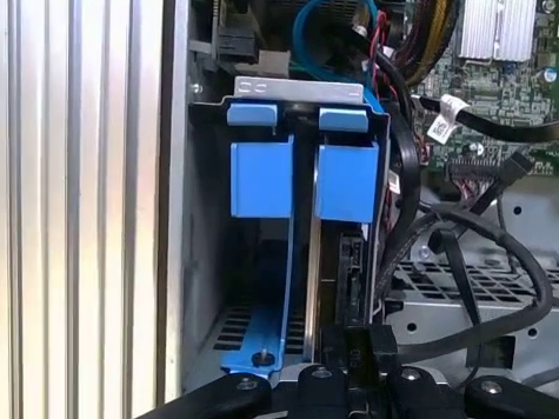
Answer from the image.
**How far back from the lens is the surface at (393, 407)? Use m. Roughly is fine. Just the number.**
0.11

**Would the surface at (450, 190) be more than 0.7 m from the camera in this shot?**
no

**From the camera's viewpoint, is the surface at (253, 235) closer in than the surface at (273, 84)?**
no

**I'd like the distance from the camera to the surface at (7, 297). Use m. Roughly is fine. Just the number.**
0.34

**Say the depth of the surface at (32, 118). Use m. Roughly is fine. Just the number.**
0.32

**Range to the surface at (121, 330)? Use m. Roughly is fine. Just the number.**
0.34

